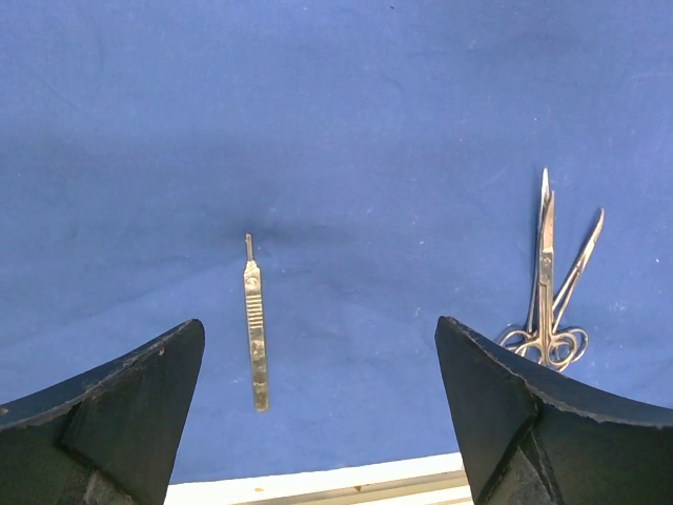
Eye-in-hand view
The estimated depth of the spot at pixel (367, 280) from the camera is 257 millimetres.
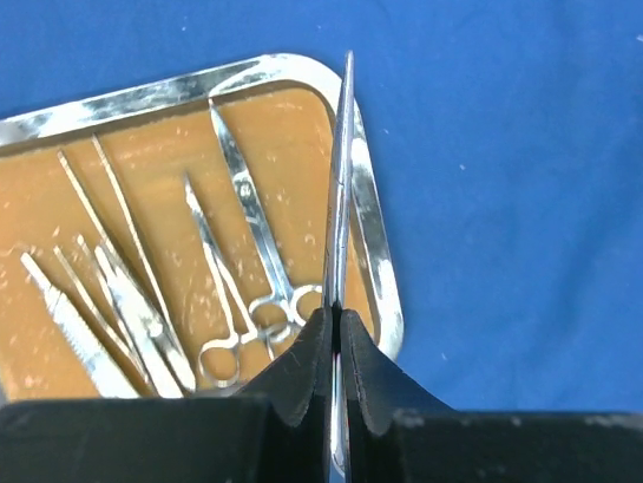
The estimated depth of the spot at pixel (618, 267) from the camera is 265 millimetres.
